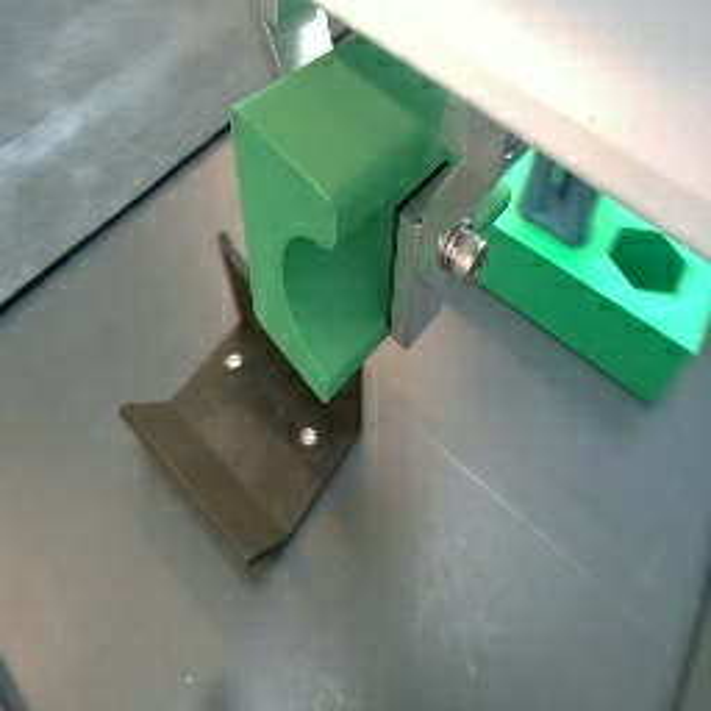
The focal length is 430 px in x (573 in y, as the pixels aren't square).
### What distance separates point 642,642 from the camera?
~24.3 cm.

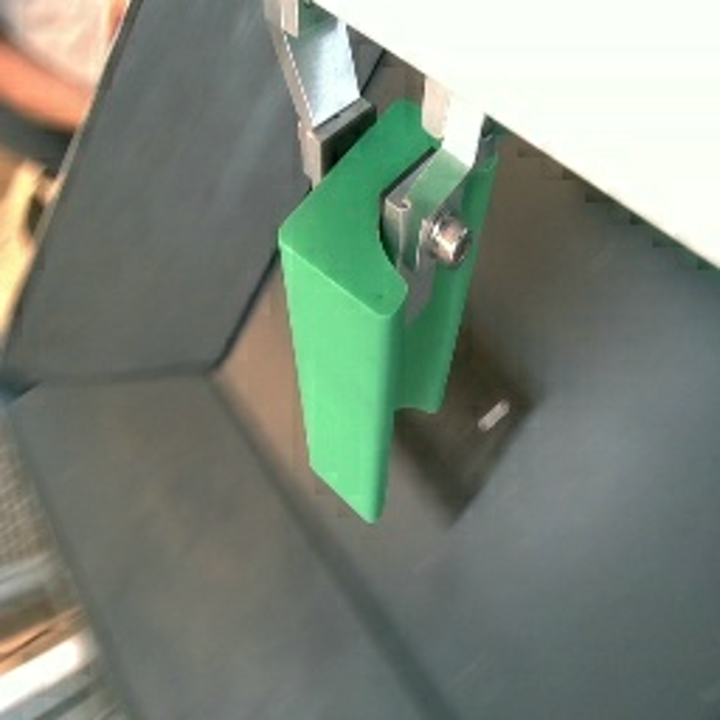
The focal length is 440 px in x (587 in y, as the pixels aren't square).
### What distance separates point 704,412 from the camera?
~32.9 cm.

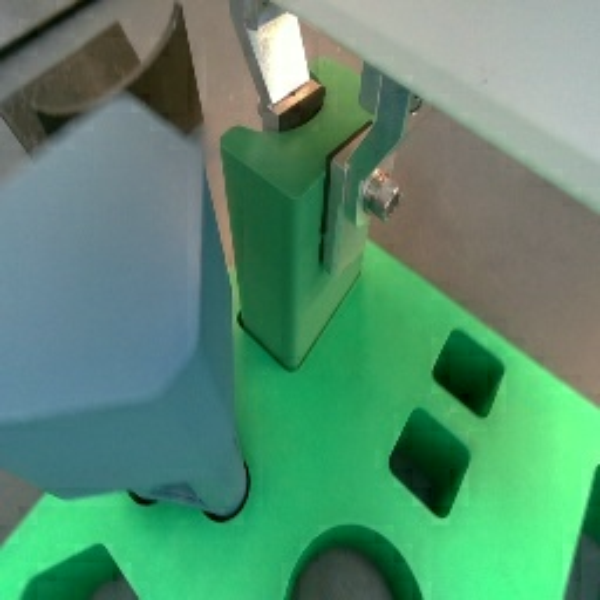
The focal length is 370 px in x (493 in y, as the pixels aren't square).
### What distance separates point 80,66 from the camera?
~32.1 cm.

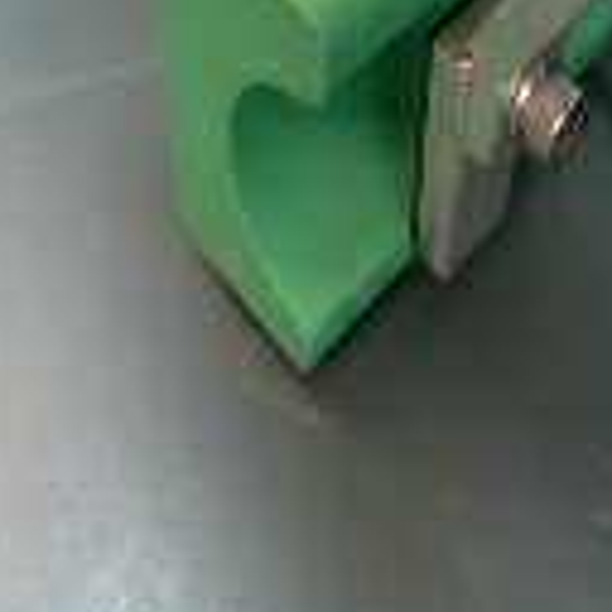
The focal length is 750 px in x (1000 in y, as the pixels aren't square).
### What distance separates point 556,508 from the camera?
~12.9 cm.

